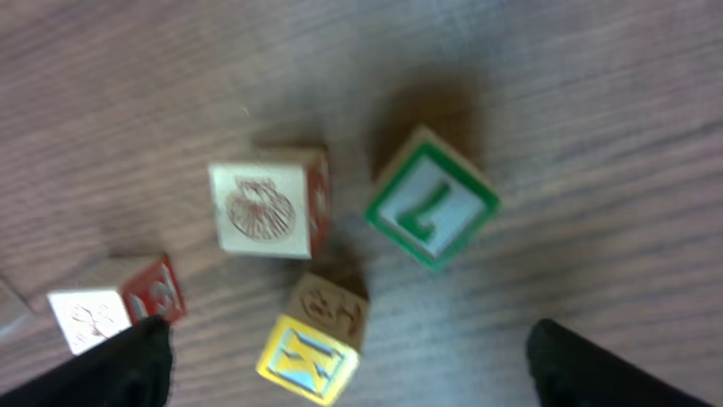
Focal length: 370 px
A crop window is centered on the green-faced cube at <435, 201>. To re-center it on the plain wooden cube at <269, 188>, which way should it slide, right or left?
=> left
Listing them right to left as the camera sees them, which should I name first, the green-faced cube at <435, 201> or the plain wooden cube at <269, 188>?
=> the green-faced cube
